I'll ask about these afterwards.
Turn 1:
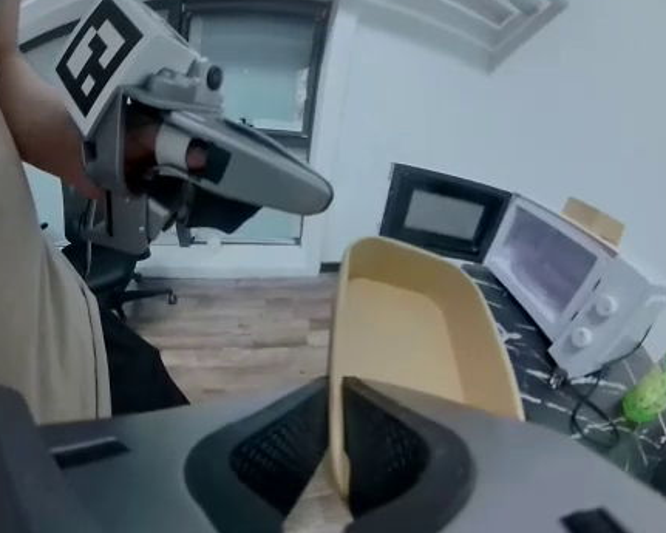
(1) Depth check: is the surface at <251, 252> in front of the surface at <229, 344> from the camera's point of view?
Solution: no
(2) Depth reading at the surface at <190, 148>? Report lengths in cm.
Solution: 10cm
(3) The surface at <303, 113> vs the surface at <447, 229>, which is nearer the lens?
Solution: the surface at <447, 229>
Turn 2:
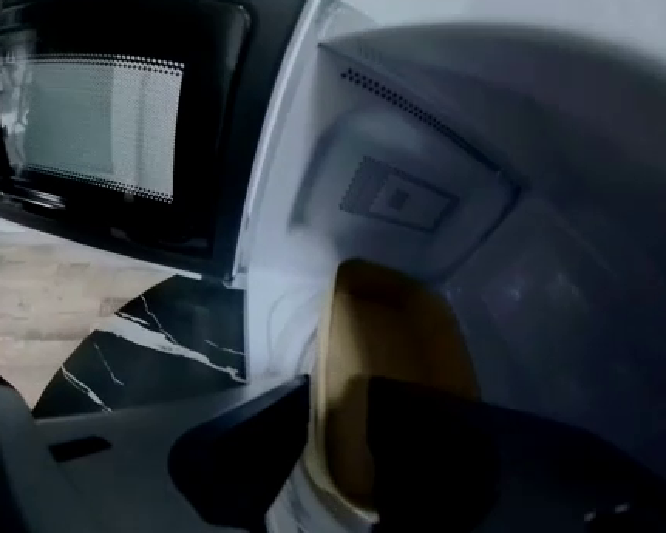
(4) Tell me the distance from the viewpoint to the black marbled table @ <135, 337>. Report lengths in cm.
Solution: 16cm
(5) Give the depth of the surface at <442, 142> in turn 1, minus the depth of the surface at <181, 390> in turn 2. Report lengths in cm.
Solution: 110cm
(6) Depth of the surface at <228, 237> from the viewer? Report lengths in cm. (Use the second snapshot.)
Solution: 19cm
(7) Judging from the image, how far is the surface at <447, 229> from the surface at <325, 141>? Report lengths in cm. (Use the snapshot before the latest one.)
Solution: 88cm
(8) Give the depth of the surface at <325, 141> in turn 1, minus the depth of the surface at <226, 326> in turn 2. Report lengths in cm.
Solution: 96cm
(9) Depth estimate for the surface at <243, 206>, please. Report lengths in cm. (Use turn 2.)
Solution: 16cm
